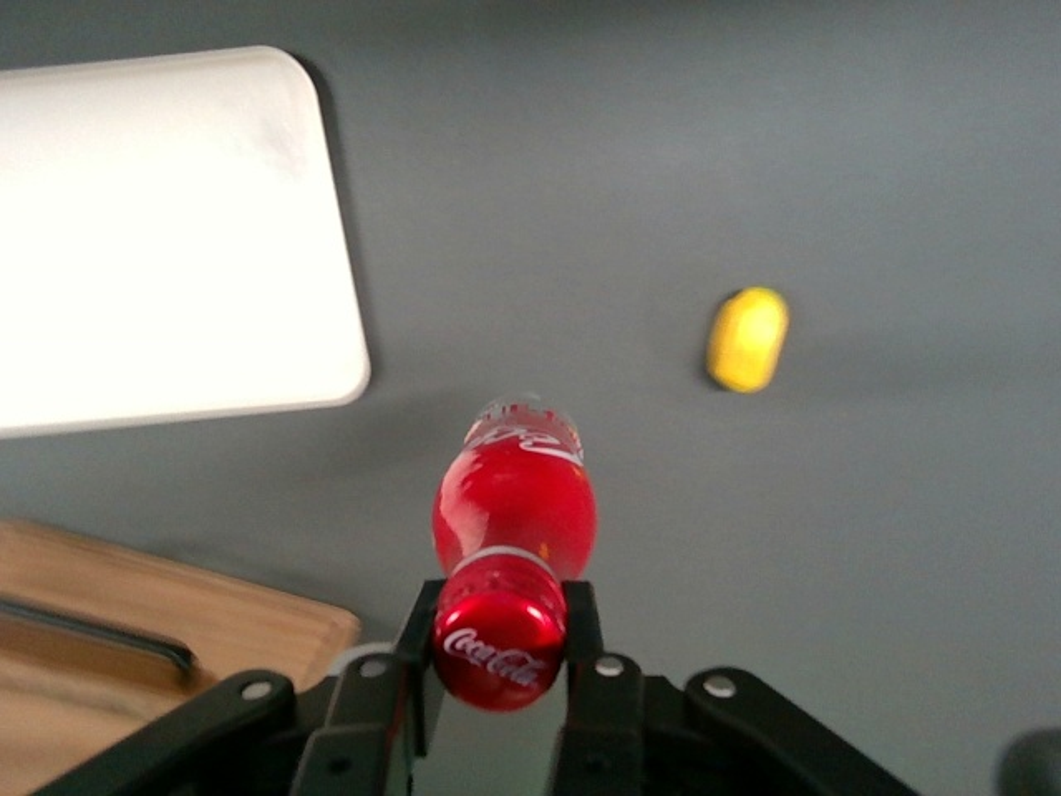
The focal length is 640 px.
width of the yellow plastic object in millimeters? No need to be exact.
53
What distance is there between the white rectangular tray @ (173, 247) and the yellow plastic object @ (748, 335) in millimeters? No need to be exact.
447
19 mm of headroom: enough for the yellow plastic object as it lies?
nope
